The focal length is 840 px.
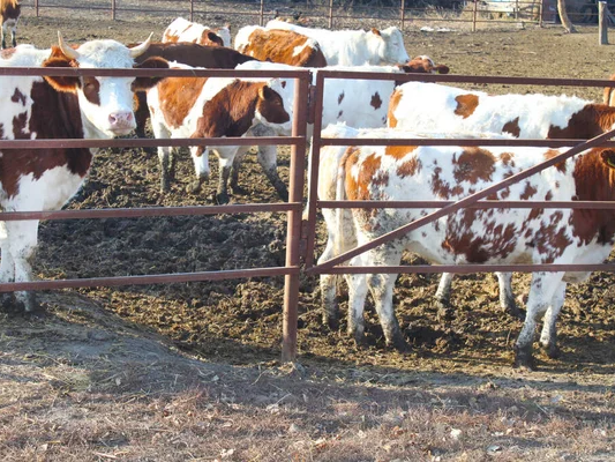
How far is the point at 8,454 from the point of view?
3.57 meters

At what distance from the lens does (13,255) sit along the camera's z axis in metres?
5.52

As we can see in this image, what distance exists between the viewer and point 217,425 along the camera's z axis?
397 cm

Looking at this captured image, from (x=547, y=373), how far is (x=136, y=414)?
2.82 meters

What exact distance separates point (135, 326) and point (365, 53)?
10409 mm

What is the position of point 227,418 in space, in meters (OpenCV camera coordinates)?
(-0.39, 0.91, 4.05)

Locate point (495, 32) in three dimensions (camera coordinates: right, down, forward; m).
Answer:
(5.93, -6.24, 26.53)

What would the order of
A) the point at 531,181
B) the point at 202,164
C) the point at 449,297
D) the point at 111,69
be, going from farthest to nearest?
1. the point at 202,164
2. the point at 449,297
3. the point at 531,181
4. the point at 111,69

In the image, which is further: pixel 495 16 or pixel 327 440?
pixel 495 16

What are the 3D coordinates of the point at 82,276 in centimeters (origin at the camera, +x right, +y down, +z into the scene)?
(-182, 37, 674)

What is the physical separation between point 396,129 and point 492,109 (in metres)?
2.43

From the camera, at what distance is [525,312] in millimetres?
6746

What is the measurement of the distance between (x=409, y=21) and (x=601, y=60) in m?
10.9

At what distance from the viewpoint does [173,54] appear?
11844mm

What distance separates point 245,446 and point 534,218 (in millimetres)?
2900

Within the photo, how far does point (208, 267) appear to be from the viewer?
23.2ft

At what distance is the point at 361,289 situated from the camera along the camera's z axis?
19.6 feet

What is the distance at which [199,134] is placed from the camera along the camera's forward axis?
30.1 feet

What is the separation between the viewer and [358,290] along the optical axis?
598 cm

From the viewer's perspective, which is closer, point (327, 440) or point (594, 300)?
point (327, 440)

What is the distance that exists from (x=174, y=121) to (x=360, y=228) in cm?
419

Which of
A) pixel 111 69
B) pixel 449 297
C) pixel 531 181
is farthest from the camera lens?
pixel 449 297

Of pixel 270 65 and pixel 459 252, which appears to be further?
pixel 270 65
